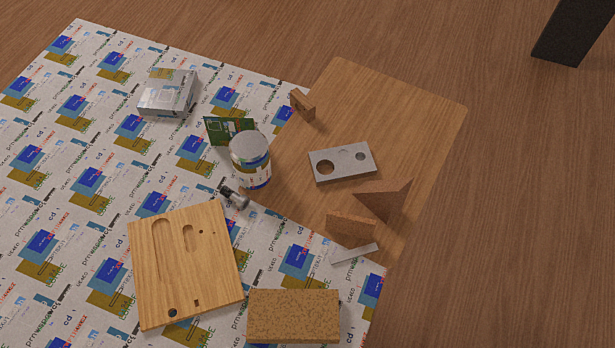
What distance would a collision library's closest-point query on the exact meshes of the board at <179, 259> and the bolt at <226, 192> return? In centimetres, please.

0.7 cm.

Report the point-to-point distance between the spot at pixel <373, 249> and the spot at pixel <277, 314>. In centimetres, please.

21.7 cm.

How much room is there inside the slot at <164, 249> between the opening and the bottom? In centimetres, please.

0.6 cm.

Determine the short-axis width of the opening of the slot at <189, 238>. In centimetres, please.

2.0 cm.

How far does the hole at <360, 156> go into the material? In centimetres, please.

1.3 cm.

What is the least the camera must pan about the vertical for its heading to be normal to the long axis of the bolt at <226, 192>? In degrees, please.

35 degrees.

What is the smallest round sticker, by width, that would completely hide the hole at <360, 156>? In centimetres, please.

2.2 cm.

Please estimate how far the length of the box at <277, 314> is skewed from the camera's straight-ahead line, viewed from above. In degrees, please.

89 degrees.

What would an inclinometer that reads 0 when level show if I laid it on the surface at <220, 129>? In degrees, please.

90 degrees.

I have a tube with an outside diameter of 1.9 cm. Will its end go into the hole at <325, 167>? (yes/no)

Yes.

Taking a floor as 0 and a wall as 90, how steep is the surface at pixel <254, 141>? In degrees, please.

0 degrees.

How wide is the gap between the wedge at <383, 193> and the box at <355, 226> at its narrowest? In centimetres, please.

3.7 cm.

